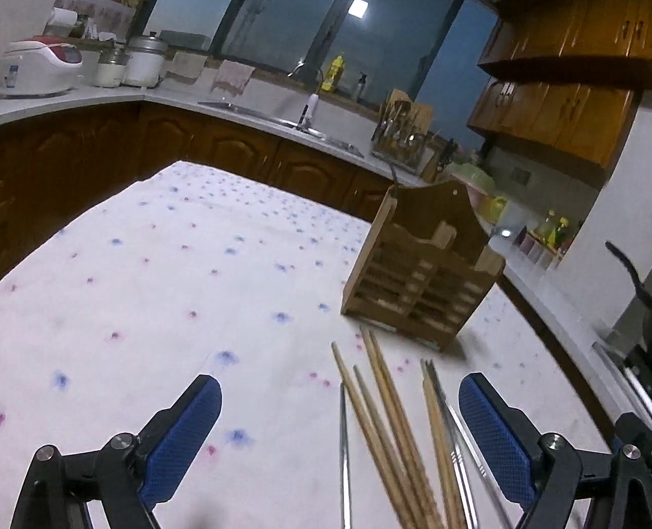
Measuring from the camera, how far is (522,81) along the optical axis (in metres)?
1.252

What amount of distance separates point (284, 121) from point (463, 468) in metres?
1.733

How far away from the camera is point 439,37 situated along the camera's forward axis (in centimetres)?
160.1

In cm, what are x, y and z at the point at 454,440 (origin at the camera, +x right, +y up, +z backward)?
(11.6, -15.9, -23.6)

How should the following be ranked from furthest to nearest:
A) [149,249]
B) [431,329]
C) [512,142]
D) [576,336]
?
[512,142] → [576,336] → [431,329] → [149,249]

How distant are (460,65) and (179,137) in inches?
70.20

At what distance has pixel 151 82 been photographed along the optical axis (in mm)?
1337

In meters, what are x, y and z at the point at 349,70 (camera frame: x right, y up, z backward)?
(0.131, 1.213, -1.685)

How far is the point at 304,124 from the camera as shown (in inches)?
63.86

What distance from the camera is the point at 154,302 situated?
0.246 metres

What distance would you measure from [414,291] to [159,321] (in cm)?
25.5

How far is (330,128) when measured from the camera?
5.663 ft

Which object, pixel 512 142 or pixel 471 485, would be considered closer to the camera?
pixel 471 485

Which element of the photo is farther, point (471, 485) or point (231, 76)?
point (231, 76)

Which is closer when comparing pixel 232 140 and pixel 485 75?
pixel 232 140

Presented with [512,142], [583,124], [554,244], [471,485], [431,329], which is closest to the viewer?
[471,485]

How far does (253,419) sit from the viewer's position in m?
0.193

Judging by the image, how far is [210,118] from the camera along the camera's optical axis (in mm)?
1202

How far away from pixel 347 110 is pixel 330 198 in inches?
26.91

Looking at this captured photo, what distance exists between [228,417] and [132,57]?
1.794m

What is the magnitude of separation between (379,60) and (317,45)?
1.325ft

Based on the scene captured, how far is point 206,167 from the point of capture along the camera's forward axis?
2.004 feet

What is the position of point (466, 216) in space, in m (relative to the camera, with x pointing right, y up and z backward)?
(0.169, 0.060, -0.353)
